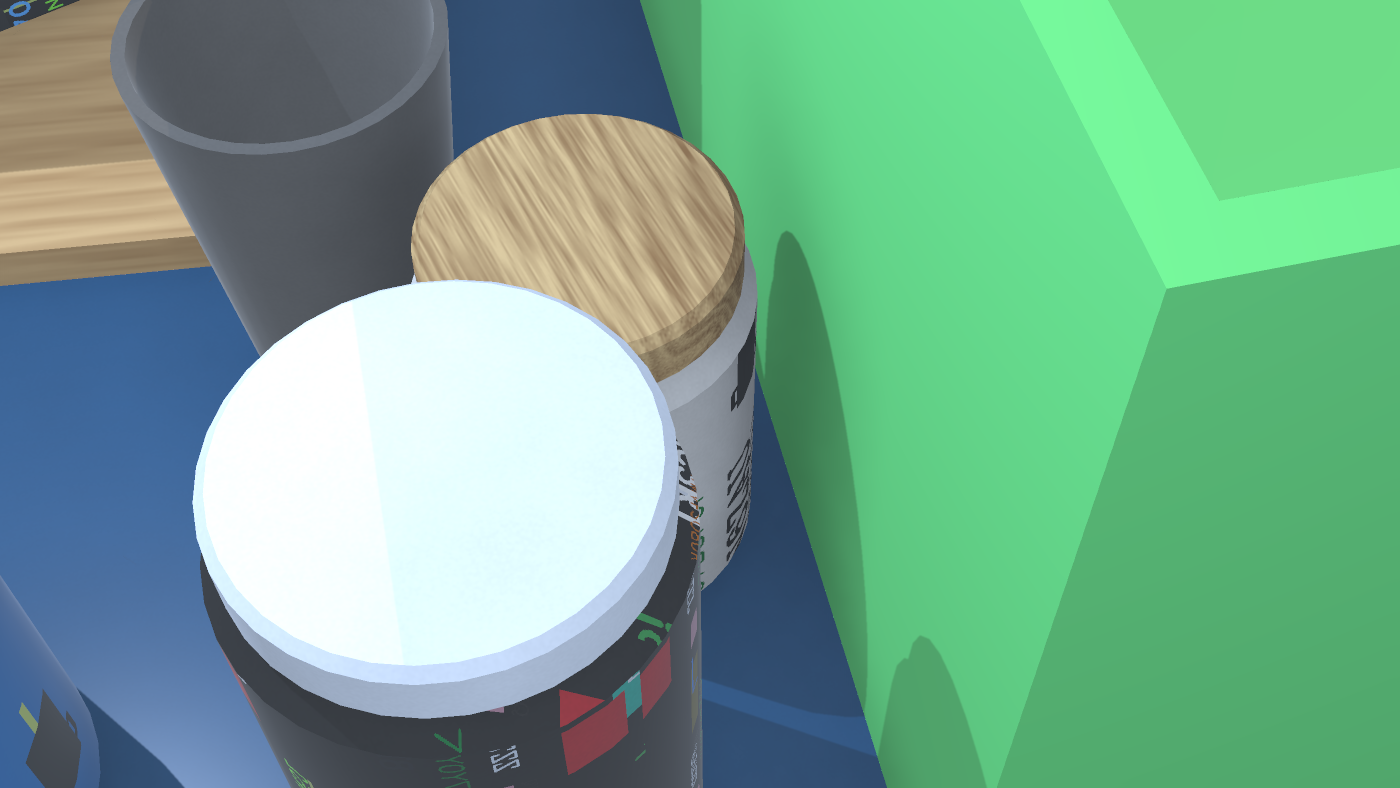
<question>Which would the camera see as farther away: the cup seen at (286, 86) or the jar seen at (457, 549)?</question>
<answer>the cup</answer>
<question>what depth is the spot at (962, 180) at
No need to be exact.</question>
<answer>approximately 242 mm</answer>
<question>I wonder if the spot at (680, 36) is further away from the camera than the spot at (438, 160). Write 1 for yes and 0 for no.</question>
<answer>1</answer>
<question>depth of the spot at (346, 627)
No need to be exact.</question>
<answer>approximately 244 mm</answer>
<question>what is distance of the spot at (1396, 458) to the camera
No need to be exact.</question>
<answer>approximately 223 mm</answer>
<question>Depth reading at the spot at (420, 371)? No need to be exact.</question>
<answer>approximately 271 mm</answer>
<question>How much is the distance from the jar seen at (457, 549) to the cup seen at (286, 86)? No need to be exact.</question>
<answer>approximately 194 mm</answer>
